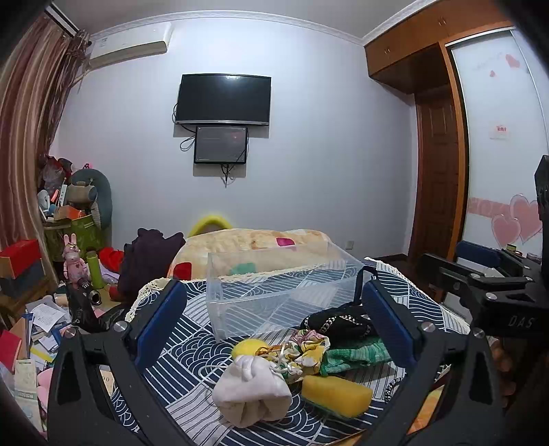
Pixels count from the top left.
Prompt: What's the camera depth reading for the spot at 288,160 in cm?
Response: approx. 169 cm

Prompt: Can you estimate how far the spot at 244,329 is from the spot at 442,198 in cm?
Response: approx. 227 cm

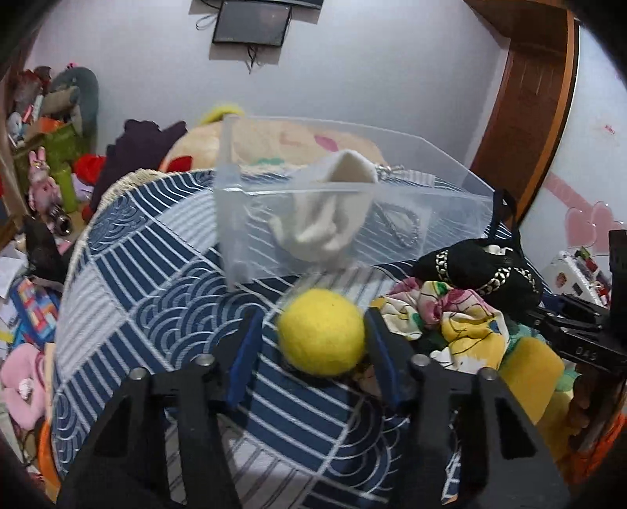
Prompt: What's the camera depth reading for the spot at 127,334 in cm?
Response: approx. 11 cm

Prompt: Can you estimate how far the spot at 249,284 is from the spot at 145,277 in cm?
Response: approx. 8 cm

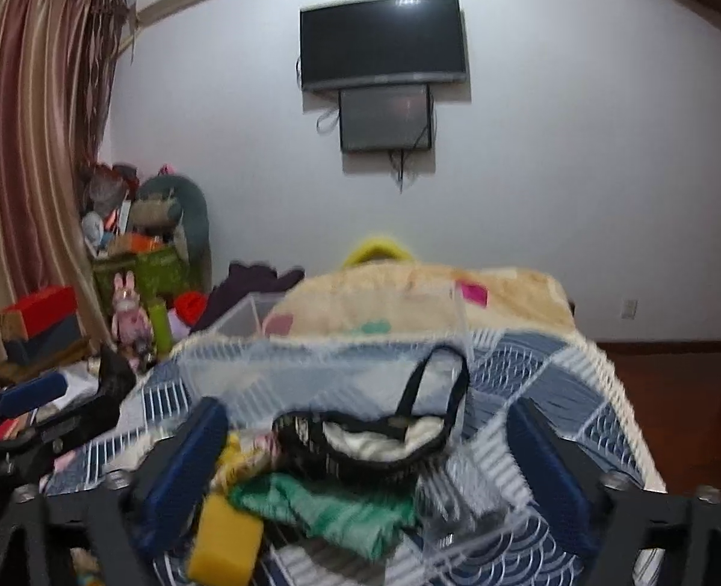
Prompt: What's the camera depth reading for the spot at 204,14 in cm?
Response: approx. 149 cm

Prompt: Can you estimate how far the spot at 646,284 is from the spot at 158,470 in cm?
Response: approx. 205 cm

